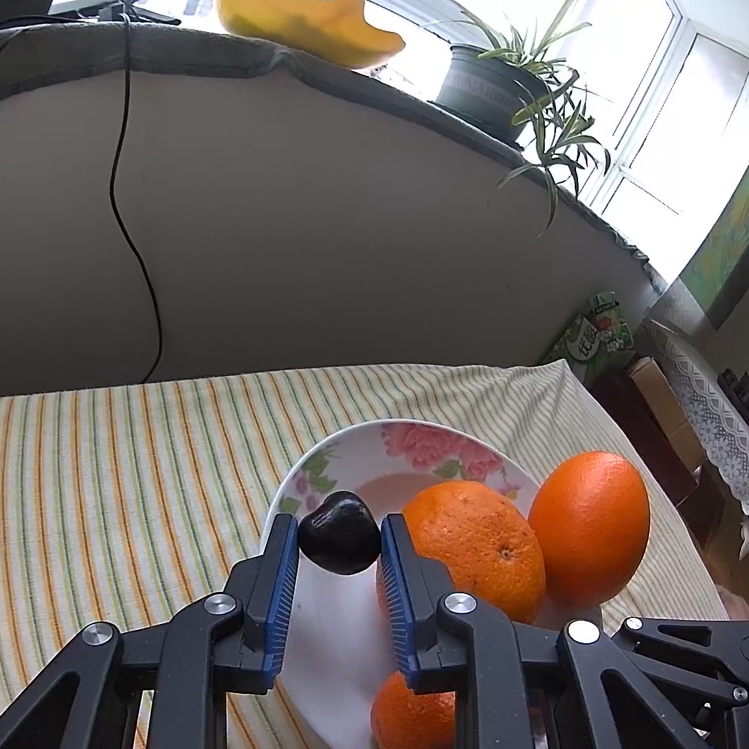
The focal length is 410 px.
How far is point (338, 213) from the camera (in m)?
0.36
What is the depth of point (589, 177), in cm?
148.4
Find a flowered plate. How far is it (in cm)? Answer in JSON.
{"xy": [340, 458], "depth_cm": 18.3}
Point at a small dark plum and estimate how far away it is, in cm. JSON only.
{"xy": [338, 542], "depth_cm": 11.5}
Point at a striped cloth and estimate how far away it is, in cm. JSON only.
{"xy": [14, 484], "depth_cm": 13.8}
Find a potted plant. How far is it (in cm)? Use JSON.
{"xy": [486, 86], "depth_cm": 34.6}
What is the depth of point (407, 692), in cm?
9.8
